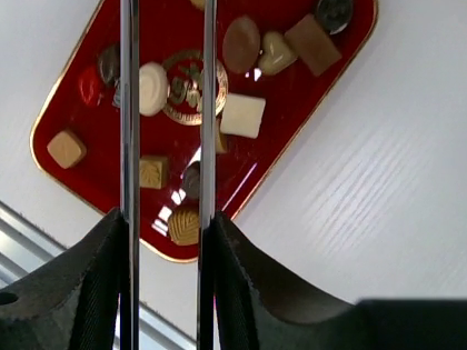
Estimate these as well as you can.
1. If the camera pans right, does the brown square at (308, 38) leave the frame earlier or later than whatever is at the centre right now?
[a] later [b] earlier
[a]
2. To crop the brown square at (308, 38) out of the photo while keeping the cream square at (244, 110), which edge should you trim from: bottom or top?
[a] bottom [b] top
[b]
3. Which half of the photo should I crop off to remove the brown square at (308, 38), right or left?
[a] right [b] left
[a]
